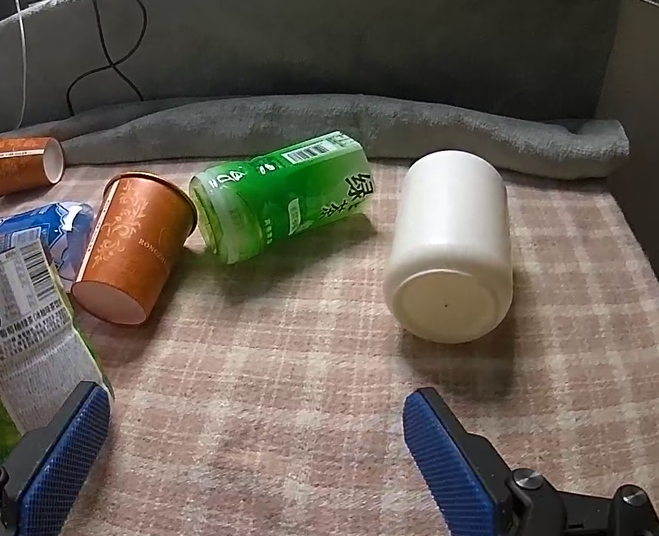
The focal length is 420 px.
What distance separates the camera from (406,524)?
0.160 metres

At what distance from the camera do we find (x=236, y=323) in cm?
24.7

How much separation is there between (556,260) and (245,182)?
0.728 ft

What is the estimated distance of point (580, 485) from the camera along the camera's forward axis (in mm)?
163

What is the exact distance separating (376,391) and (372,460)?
38 millimetres

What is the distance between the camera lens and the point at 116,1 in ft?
1.030

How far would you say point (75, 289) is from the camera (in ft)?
0.710

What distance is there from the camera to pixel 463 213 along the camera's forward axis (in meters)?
0.207

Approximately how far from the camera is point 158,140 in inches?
14.87

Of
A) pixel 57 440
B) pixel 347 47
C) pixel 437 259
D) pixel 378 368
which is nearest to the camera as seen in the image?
pixel 57 440

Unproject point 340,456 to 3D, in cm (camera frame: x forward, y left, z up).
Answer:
(18.5, -0.8, -8.8)

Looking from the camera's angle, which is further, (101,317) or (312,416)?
(101,317)

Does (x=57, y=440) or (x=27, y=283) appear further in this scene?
(x=27, y=283)

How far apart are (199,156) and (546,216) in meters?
0.320

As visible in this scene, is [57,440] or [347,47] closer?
[57,440]

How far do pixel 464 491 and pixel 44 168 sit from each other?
0.445 meters

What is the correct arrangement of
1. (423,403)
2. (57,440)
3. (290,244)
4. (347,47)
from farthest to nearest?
(347,47) → (290,244) → (423,403) → (57,440)

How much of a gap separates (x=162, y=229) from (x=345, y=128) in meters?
0.188

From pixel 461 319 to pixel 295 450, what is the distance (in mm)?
104

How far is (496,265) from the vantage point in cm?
19.0

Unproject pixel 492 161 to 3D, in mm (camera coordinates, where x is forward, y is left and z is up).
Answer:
(343, -145, 91)

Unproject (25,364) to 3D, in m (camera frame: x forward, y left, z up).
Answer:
(0.136, 0.122, -0.040)

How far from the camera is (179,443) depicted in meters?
0.189
